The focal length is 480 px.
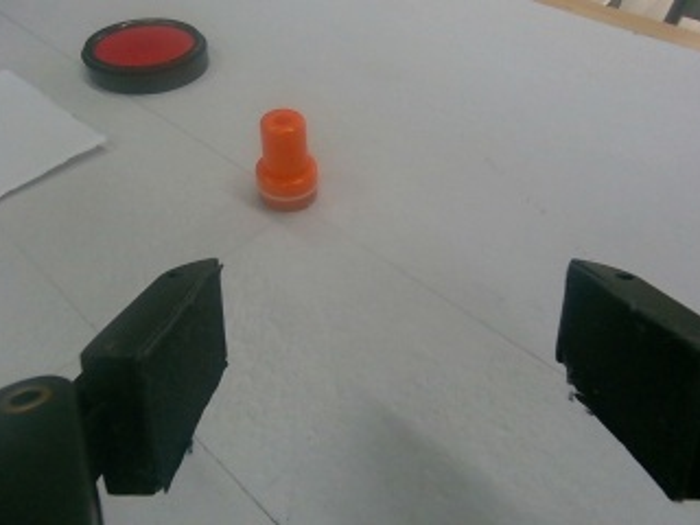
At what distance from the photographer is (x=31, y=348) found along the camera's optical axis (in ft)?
0.51

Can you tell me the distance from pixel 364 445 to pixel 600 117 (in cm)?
22.9

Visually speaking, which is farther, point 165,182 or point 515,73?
point 515,73

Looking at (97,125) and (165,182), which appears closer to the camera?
(165,182)

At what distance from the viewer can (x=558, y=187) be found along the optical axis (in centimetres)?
22.3

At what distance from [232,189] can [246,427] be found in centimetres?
10.9

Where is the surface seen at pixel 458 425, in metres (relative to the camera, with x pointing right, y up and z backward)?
(0.033, -0.050, -0.146)

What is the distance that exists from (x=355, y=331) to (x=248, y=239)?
6.0 centimetres

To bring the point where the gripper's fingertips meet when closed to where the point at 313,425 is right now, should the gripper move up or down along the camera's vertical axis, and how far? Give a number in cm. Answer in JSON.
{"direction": "down", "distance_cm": 4.3}

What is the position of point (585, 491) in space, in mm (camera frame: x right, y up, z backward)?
(68, -66, -136)

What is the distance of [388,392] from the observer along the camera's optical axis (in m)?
0.15

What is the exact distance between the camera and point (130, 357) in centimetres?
6.3

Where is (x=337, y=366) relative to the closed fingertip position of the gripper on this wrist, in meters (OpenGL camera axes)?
(-0.013, -0.028, -0.045)

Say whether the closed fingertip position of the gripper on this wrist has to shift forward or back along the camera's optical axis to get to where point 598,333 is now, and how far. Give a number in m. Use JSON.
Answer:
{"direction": "back", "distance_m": 0.027}

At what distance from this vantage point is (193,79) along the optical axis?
0.890 feet

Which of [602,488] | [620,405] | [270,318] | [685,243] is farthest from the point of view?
[685,243]

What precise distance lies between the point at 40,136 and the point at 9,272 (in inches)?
3.44

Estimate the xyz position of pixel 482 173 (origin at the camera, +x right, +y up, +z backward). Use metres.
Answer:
(0.063, 0.042, -0.226)

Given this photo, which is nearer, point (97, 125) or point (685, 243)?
point (685, 243)

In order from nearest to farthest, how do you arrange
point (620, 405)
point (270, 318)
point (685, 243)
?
point (620, 405) → point (270, 318) → point (685, 243)

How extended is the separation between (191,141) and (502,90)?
178 millimetres

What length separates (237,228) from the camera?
0.20 metres

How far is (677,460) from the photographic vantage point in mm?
71

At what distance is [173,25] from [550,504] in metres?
0.31

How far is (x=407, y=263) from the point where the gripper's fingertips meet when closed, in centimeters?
7.6

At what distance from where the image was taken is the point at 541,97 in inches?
10.86

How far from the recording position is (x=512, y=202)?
21.4 centimetres
